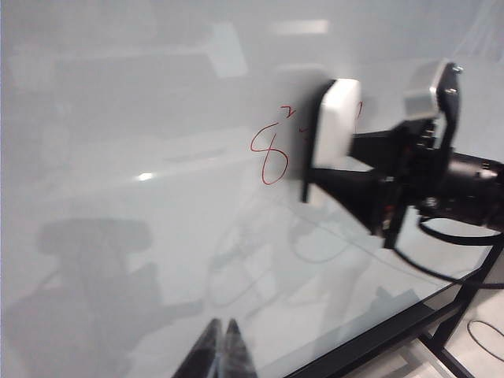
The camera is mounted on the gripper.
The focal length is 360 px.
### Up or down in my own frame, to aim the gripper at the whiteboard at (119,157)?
Down.

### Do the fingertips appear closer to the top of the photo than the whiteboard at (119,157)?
No.

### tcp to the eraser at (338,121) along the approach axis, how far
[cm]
Approximately 24.6 centimetres.

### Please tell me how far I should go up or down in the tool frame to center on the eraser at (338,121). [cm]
Down 2.3 centimetres.

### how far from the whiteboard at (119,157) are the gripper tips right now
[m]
Approximately 0.197 metres.

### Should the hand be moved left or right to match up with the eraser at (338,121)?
Right.

